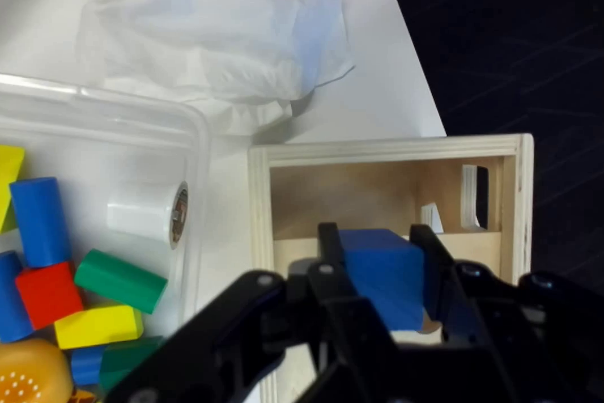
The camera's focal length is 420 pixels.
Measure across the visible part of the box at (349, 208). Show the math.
Real span: about 13.9 cm
Edges: (251, 208), (531, 208)
Apparent span = 531 - 251 = 280 px
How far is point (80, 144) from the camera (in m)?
0.32
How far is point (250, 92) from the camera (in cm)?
28.8
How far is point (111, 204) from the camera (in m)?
0.28
